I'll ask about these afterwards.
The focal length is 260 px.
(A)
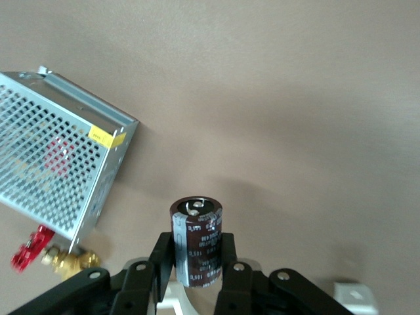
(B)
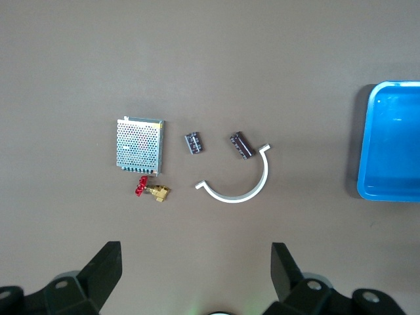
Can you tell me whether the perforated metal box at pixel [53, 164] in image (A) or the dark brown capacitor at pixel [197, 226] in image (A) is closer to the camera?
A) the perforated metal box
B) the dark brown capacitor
B
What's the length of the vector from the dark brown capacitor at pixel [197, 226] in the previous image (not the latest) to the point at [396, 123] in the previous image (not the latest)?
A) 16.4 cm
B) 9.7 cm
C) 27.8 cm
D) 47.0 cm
A
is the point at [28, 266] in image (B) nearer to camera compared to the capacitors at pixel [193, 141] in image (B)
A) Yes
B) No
B
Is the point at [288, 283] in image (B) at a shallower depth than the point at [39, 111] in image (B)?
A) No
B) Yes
B
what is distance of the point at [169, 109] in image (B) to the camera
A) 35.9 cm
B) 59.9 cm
B
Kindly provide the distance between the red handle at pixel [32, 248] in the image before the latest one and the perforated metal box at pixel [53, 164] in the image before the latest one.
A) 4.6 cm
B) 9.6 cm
B
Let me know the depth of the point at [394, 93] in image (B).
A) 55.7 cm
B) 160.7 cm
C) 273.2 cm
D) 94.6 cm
A
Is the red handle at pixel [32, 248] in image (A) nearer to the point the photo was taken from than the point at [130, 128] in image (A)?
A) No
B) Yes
A
